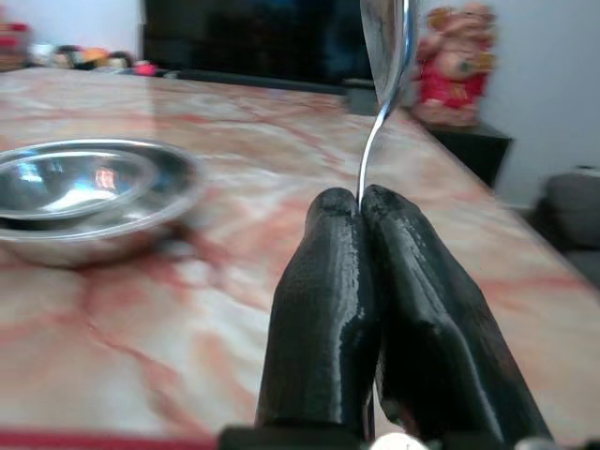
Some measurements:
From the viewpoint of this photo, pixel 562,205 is 106.2 cm away.
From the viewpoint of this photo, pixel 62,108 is 58.3 cm away.
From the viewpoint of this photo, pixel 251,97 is 83.1 cm away.
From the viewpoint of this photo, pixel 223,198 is 35.5 cm away.
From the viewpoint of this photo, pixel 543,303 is 26.9 cm away.
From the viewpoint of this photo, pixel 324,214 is 7.7 cm away.
